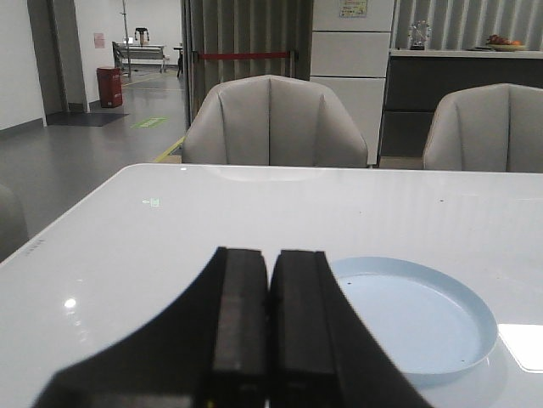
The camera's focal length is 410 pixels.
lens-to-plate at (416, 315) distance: 16.9 inches.
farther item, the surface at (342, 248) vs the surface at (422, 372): The surface at (342, 248).
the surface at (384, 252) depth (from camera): 22.0 inches.
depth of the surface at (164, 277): 19.4 inches.
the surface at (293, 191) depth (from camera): 30.7 inches.
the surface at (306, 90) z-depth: 46.0 inches.
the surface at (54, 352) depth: 14.7 inches.
